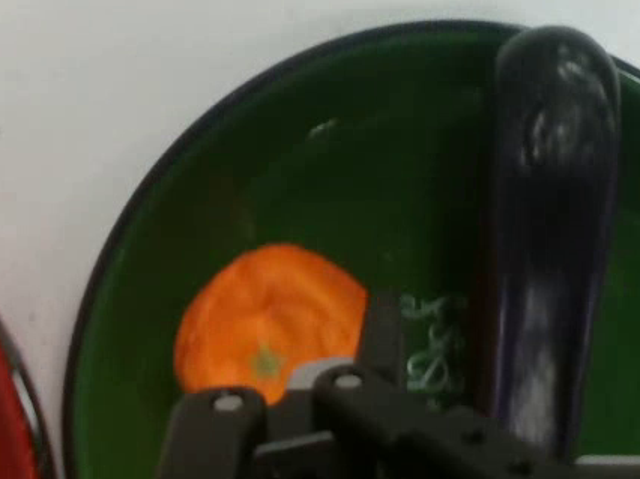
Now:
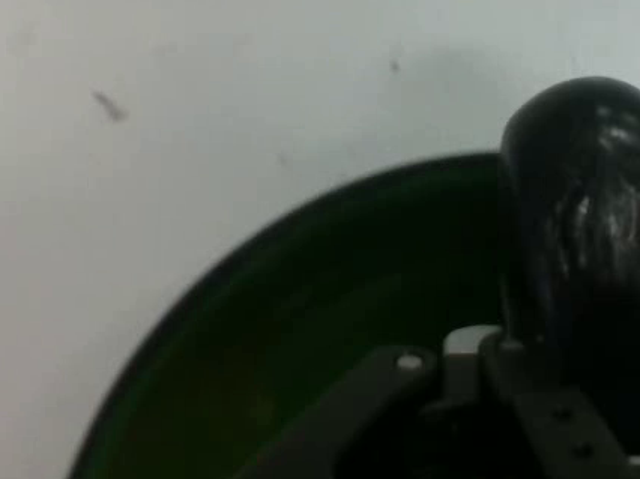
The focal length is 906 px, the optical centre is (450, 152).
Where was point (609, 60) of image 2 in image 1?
out of view
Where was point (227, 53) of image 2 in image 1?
out of view
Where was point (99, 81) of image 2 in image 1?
out of view
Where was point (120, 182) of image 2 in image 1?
[156, 21]
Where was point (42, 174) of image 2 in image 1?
[92, 10]
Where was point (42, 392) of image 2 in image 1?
[85, 183]
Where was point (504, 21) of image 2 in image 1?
out of view
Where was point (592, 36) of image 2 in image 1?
out of view
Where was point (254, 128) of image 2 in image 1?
out of view
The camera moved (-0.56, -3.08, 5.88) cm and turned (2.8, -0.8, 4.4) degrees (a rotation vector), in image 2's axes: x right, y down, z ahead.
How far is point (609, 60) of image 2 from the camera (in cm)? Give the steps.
Match in image 1: out of view, so can't triangulate
Depth by eye ≈ 27.2 cm
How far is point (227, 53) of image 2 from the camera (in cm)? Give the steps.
Match in image 1: out of view, so can't triangulate
Depth by eye ≈ 27.3 cm
